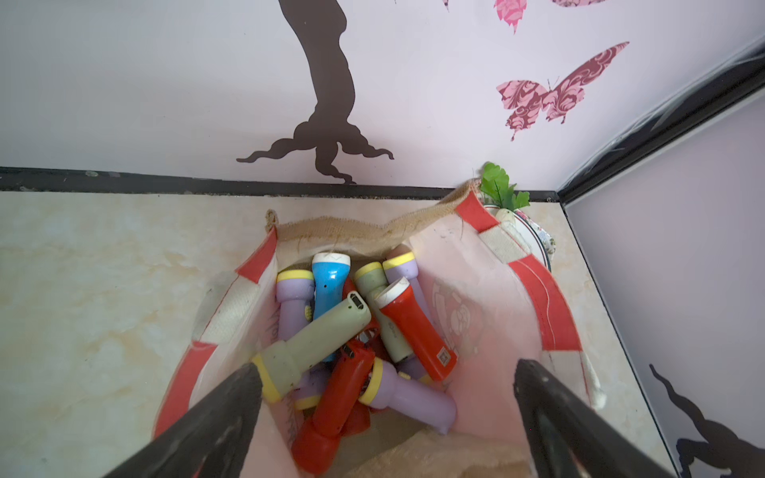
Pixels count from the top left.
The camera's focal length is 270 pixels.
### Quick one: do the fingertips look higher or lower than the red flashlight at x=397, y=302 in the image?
lower

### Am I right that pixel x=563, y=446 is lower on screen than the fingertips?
yes

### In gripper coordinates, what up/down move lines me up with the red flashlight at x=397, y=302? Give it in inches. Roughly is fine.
5 in down

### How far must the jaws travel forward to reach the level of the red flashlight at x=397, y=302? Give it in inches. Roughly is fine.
7 in

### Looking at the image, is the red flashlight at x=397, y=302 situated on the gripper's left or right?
right

